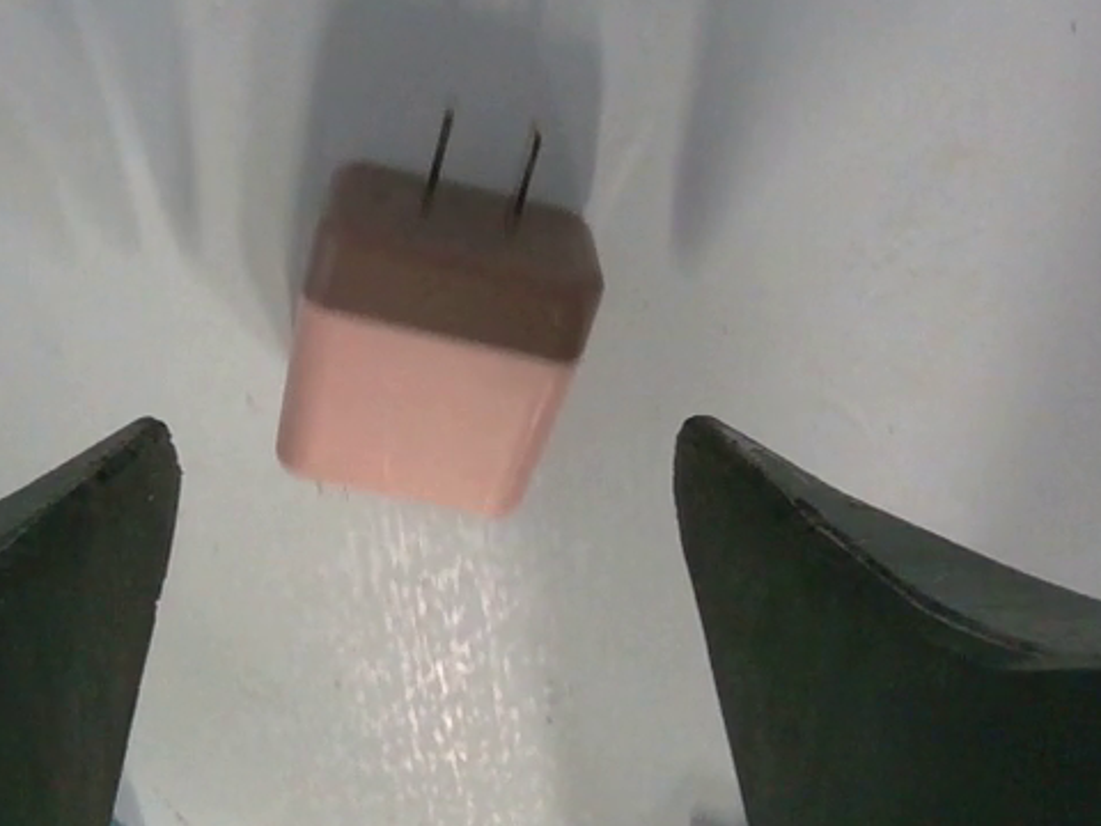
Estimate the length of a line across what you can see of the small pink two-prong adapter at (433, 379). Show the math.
Actual span ≈ 4.8 cm
Edge pixels: (409, 497), (472, 189)
Span in the image = √((472 - 409)² + (497 - 189)²) = 314 px
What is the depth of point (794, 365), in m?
0.169
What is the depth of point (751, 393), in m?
0.172
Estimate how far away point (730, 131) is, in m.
0.149
